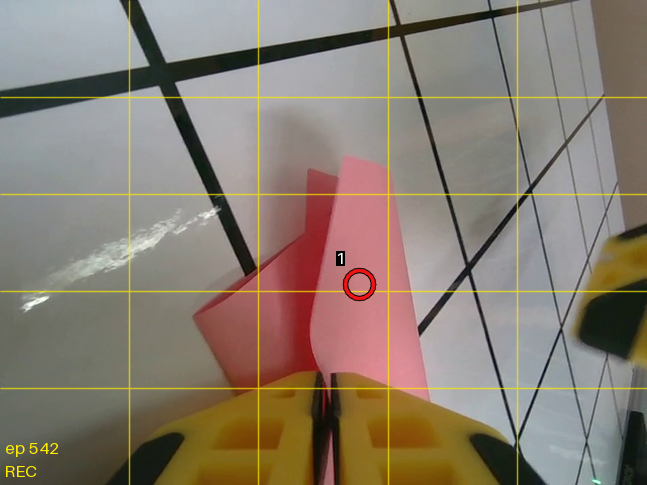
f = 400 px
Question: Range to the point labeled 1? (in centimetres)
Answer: 11.5 centimetres

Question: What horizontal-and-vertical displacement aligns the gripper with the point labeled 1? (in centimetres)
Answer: right by 0.9 centimetres; up by 1.1 centimetres

